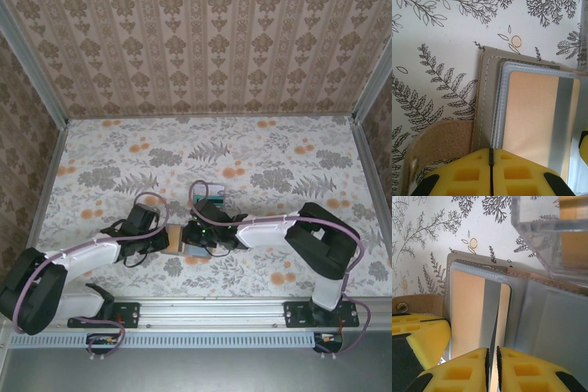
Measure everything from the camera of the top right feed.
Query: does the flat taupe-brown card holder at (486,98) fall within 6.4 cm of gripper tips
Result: yes
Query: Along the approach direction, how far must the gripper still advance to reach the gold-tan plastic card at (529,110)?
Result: 2.0 cm
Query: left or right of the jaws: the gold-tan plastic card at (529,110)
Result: right
